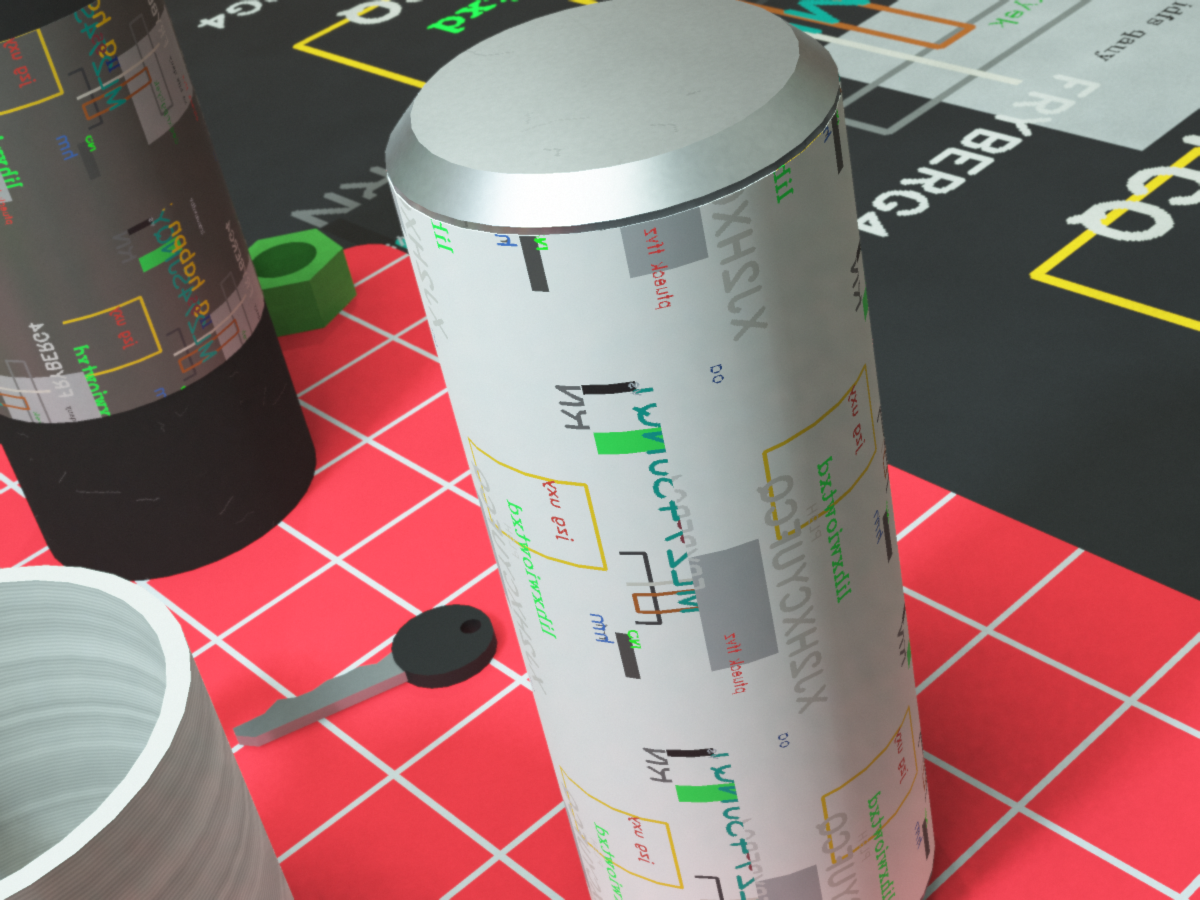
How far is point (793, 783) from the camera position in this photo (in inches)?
9.68

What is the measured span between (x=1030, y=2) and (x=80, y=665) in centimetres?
36.5

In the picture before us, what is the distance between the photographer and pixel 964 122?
0.480 metres

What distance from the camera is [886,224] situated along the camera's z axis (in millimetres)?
446

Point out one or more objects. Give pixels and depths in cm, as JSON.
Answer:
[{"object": "key", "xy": [413, 659], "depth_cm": 34.3}]

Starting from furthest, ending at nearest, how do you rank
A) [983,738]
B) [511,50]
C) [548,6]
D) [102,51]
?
[548,6], [102,51], [983,738], [511,50]

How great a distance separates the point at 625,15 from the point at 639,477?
0.057 m

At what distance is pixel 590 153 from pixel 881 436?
6.0 cm

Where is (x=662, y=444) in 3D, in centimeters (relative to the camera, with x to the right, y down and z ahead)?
(0.7, -0.1, 21.3)

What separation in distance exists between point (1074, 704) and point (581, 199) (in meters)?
0.152

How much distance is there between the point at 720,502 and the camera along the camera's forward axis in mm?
219

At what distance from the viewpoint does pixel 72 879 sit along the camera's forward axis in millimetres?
210

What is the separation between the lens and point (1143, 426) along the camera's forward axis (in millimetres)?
366

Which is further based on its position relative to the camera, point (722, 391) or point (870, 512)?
point (870, 512)

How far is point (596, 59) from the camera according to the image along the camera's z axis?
220mm

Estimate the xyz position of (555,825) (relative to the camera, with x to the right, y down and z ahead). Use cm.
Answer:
(-0.7, 6.1, 30.8)

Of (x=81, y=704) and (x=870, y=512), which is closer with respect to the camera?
(x=870, y=512)

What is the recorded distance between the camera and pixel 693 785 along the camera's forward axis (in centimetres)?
24.5
